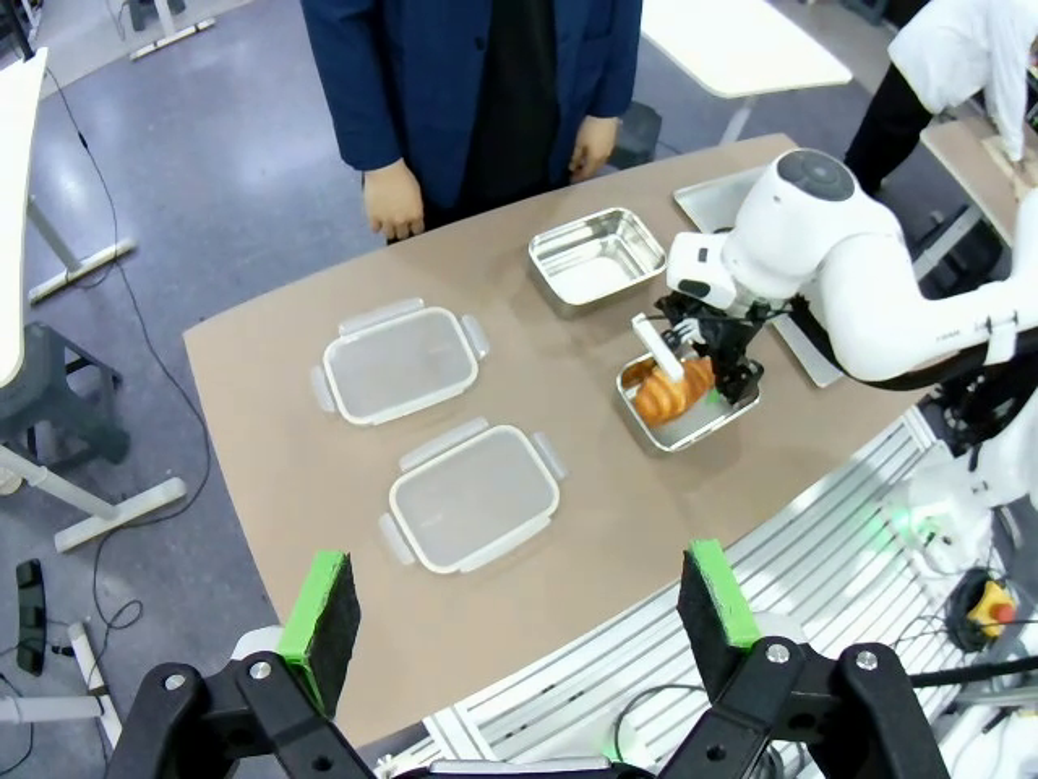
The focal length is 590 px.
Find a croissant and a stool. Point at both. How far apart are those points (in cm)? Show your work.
Croissant: pixel (660, 401), depth ≈ 74.2 cm
Stool: pixel (41, 396), depth ≈ 115.0 cm
Gap across the image ≈ 139.9 cm
Depth gap = 115.0 − 74.2 = 40.8 cm
Total distance = √(gap across the image² + depth gap²) = √(139.9² + 40.8²) = 145.7 cm
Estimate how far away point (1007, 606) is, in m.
0.753
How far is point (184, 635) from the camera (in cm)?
135.2
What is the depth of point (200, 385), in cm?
72.0
